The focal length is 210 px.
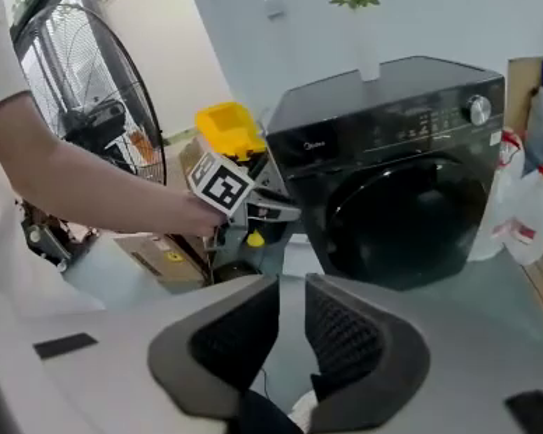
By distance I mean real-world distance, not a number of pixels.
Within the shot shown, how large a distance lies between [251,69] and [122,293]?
186.1 centimetres

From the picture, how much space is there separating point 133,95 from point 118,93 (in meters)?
0.155

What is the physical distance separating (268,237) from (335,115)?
1.043 m

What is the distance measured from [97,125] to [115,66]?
50.28 inches

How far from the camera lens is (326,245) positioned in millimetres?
685

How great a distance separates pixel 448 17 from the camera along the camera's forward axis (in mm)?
556

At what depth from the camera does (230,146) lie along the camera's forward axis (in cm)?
129.5

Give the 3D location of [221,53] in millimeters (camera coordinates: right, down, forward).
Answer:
(-279, -822, 894)

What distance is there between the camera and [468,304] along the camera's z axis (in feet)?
2.205

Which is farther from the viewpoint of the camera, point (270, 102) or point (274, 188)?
point (274, 188)

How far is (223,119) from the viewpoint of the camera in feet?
3.774

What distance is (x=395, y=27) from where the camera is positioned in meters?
0.669

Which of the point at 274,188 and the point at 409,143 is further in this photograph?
the point at 274,188

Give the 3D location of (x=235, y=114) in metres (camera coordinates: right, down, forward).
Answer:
(-0.204, -0.550, 1.068)

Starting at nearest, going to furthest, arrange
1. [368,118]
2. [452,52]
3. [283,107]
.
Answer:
[368,118], [283,107], [452,52]

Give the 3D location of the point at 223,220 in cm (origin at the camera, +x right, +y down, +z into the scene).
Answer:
(-7.9, 0.7, 35.3)

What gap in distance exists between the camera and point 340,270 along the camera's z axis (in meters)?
0.759

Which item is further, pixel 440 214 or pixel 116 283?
pixel 116 283

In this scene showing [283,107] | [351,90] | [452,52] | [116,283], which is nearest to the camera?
[351,90]

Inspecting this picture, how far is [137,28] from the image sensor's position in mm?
1062

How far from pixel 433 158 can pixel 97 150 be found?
98.1 cm

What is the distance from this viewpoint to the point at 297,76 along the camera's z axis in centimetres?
93.1

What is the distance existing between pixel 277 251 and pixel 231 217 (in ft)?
3.331
